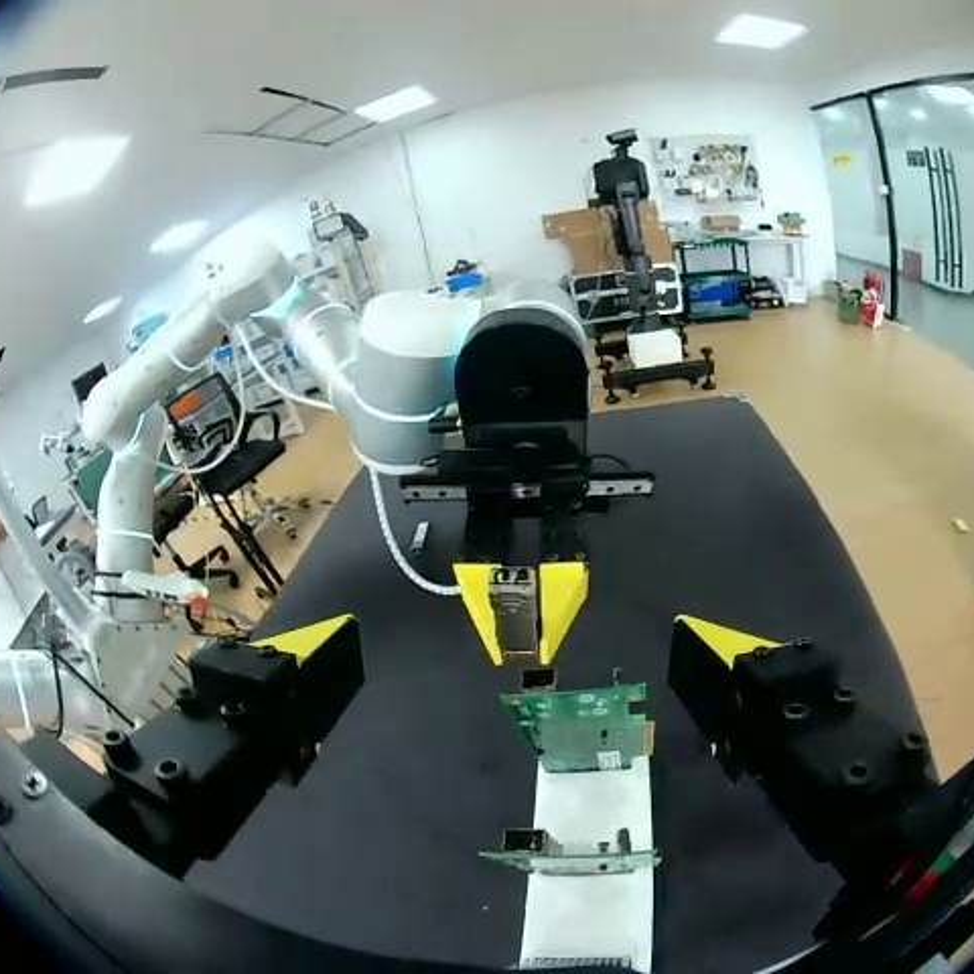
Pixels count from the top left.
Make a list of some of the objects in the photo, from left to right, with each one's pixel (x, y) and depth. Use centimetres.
black office chair: [238, 473]; 161.3 cm
cardboard box: [587, 236]; 308.3 cm
green circuit board: [607, 727]; 18.4 cm
white pegboard: [701, 169]; 303.4 cm

